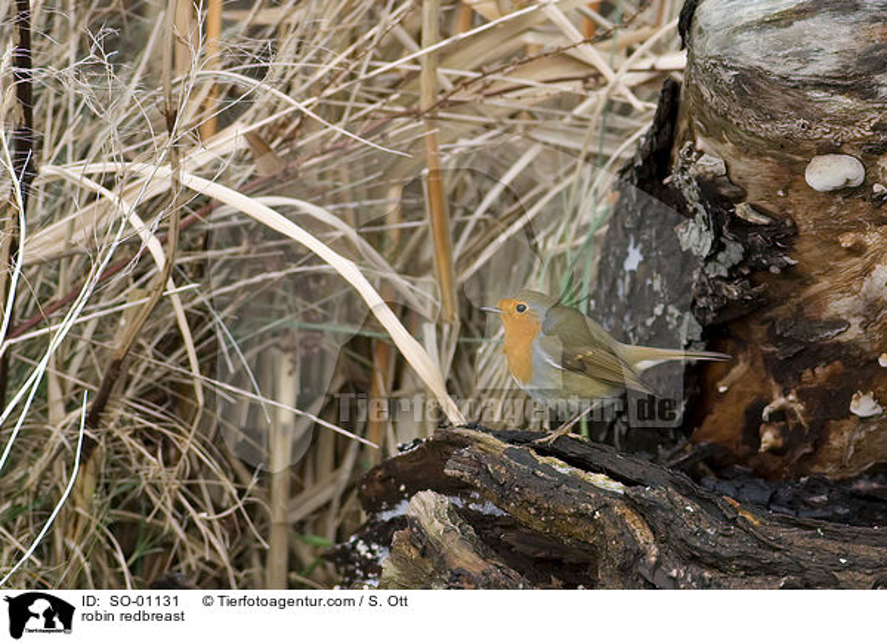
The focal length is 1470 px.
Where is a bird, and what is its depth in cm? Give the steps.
Pixel: (574, 355)
Edge pixels: (482, 308), (731, 358)
Apparent span = sqrt((731 - 482)**2 + (358 - 308)**2) = 254 px
True span ~ 13.7 cm
Distance from the camera = focal length * true span / apparent span = 1470 * 13.7 / 254 = 79.3 cm
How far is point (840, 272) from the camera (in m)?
0.791
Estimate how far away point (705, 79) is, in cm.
75.6
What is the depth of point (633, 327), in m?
0.873
